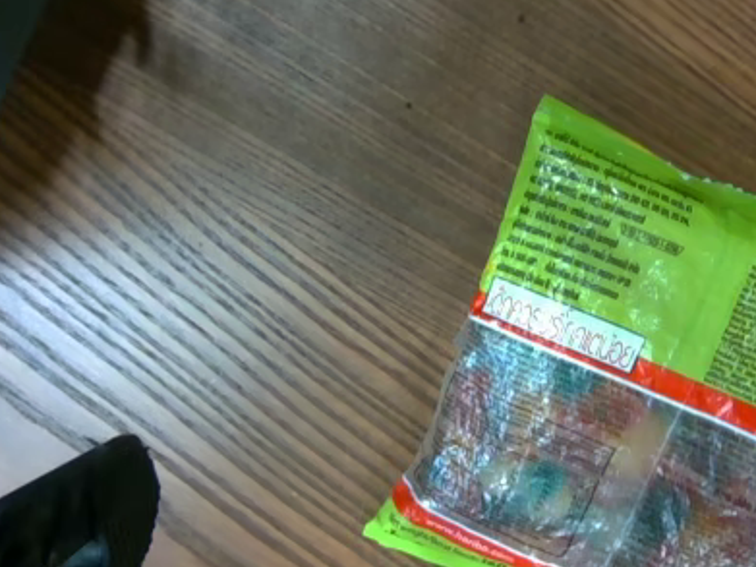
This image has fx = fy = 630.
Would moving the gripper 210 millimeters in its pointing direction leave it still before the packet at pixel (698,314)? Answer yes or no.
No.
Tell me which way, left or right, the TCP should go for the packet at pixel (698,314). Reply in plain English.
That's right.
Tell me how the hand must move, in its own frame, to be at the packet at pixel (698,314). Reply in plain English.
Go 68 millimeters right, 28 millimeters down and 89 millimeters forward.
